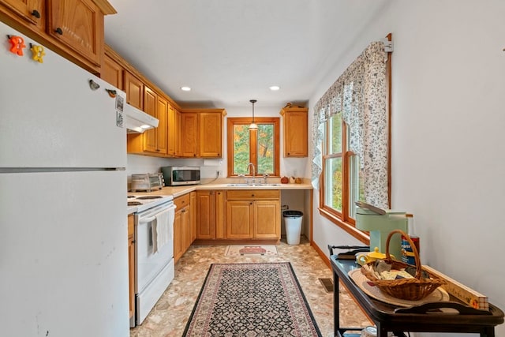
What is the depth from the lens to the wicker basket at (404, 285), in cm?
85.7
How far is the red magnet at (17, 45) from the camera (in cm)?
69.8
